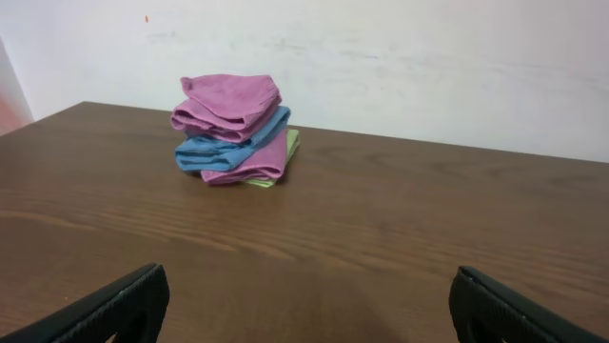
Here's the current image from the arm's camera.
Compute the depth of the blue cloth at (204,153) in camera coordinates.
40.6 cm
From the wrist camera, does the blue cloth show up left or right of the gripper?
Left
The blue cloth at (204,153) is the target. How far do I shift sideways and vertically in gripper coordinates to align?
13.5 cm to the left, 8.5 cm down
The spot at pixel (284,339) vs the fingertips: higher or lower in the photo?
Lower
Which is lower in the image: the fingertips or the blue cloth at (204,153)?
The fingertips
